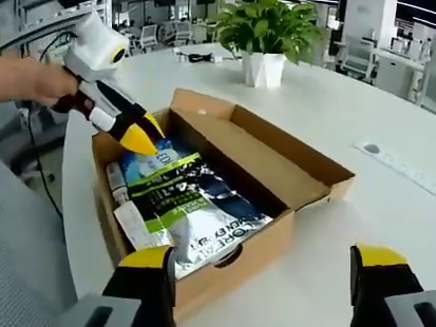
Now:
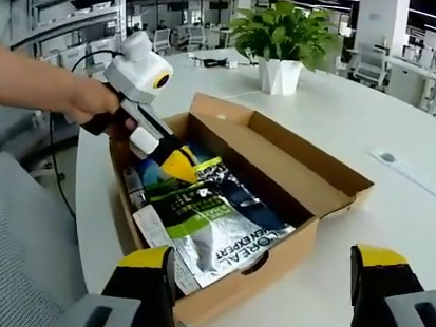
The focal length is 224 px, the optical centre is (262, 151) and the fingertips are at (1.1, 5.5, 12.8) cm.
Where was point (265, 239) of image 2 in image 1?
[240, 231]
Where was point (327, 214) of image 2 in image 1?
[304, 206]
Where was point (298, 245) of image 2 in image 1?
[274, 236]
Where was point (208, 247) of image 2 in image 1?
[184, 239]
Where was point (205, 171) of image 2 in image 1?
[184, 166]
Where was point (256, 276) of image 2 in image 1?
[231, 269]
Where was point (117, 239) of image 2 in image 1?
[102, 237]
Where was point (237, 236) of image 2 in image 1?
[212, 228]
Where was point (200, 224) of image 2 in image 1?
[176, 217]
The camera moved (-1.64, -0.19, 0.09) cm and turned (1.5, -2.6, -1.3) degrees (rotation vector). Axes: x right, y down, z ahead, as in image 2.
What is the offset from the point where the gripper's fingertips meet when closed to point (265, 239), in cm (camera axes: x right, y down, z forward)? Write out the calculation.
Same point in image 1: (240, 231)
Lens distortion: small
Without the rotation = (240, 231) rotated by (-1.5, 2.6, 1.3) degrees = (248, 237)
Parallax in x = 248 - 265 = -17 px
Pixels from centre = 248 - 262 = -14 px
Depth = (focal length * move right - pixels from centre * move ahead) / parallax = (224 * (-1.64) - (-14) * 0.09) / (-17) = (-367.36 - (-1.26)) / (-17) = -366.1 / (-17) = 21.5 cm
Right of the camera ~ 0.4 cm
Down from the camera ~ 9.0 cm
From the fingertips = (right, down, depth) - fingertips = (0.4, 9.0, 21.5) - (1.1, 5.5, 12.8) = (-0.7, 3.5, 8.7) cm
Is that point where the fingertips would close? no
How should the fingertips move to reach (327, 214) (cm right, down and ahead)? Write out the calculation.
Same point in image 1: (304, 206)
Lens distortion: too large to triangulate
Depth by eye ~ 19.9 cm
Right of the camera ~ 6.2 cm
Down from the camera ~ 5.9 cm
From the fingertips = (right, down, depth) - fingertips = (6.2, 5.9, 19.9) - (1.1, 5.5, 12.8) = (5.1, 0.4, 7.1) cm
Is that point where the fingertips would close? no
